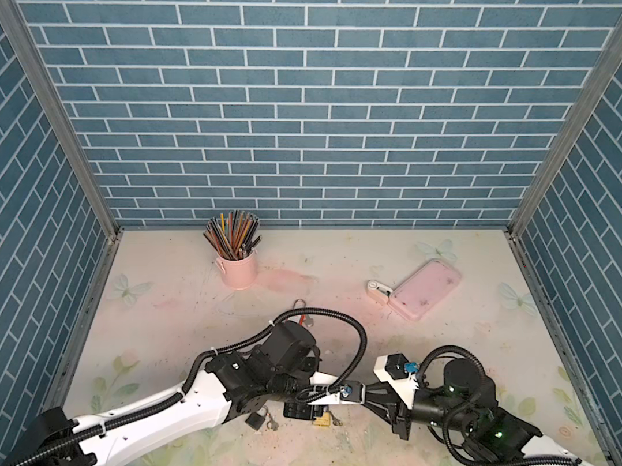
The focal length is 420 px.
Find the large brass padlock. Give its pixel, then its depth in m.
(327, 418), 0.885 m
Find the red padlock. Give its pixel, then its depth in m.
(304, 320), 1.038 m
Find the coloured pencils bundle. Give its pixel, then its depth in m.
(234, 235), 1.054 m
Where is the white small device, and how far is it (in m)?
(372, 285), 1.080 m
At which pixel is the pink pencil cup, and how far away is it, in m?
(238, 274), 1.043 m
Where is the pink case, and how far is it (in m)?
(422, 292), 1.082 m
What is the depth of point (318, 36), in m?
0.860
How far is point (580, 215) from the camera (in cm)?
99.8
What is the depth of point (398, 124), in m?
1.016
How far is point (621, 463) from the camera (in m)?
0.880
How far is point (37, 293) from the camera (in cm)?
92.5
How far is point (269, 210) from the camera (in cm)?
122.6
